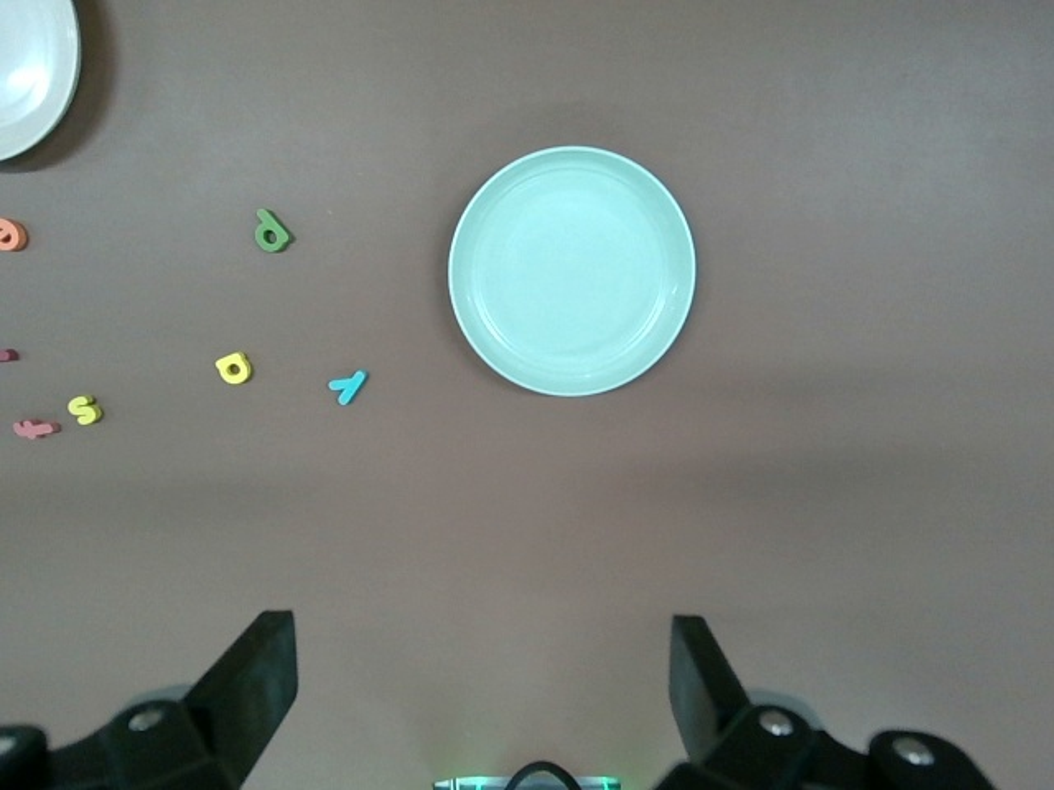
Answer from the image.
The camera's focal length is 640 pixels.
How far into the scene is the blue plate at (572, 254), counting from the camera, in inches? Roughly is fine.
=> The blue plate at (572, 254) sits about 21 in away.
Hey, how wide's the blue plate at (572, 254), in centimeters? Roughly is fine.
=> About 20 cm across.
